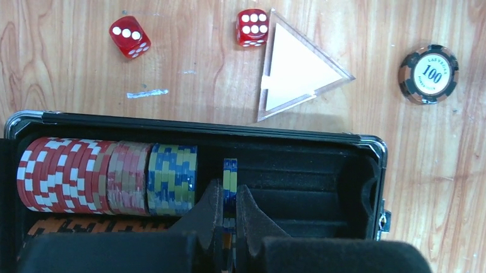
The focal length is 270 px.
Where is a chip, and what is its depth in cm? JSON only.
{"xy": [428, 72], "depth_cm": 18.3}
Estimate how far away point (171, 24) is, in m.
0.170
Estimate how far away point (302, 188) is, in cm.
18.1
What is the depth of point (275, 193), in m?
0.178
